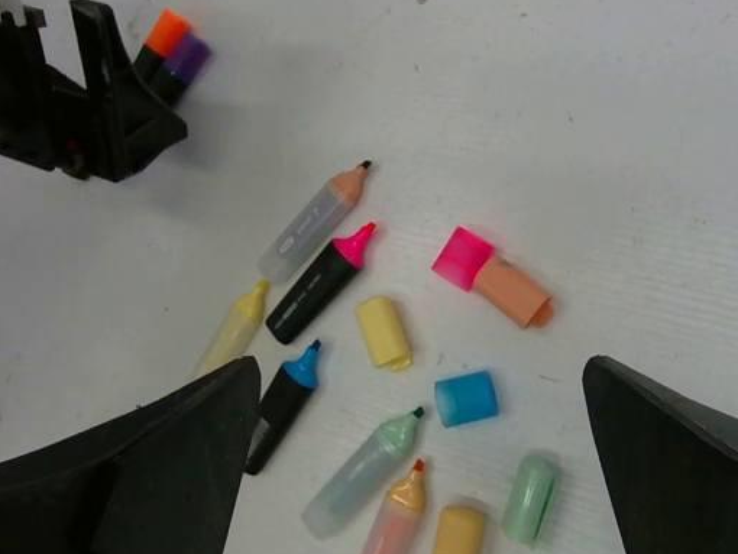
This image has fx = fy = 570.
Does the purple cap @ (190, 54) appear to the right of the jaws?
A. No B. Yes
A
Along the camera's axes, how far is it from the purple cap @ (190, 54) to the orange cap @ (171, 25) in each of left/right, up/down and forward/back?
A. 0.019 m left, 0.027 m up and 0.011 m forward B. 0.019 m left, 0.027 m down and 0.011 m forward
A
